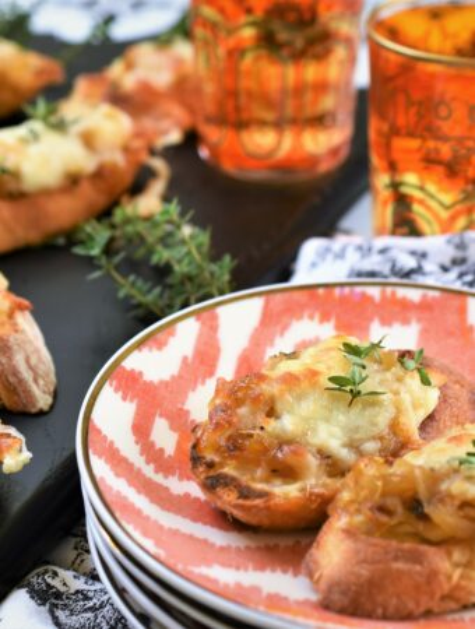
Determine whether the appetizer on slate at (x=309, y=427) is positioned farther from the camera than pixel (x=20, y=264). No
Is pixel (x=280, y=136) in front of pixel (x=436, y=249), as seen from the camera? No
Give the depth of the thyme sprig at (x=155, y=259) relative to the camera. Approximately 55.7 centimeters
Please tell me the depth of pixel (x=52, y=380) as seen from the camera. Approximately 49.7 centimeters
